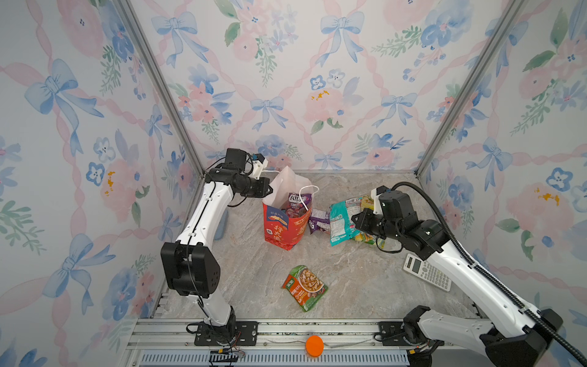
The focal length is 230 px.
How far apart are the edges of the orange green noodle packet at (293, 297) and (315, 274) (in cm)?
11.6
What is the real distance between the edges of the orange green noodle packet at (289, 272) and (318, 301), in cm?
14.6
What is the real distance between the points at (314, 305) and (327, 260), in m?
0.178
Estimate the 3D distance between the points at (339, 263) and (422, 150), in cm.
72.6
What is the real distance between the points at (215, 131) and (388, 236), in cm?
89.0
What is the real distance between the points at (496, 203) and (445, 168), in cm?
30.8
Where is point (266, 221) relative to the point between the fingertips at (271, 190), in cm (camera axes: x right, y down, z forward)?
-1.8, 11.4, -0.7
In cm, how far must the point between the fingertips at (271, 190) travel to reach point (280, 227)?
14.2
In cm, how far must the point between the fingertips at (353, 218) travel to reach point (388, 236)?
16.5
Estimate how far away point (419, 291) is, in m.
0.847
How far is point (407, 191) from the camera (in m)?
1.156
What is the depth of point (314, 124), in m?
1.059
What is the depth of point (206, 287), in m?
0.472
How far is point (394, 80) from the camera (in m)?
0.908
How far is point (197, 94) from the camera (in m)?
0.935
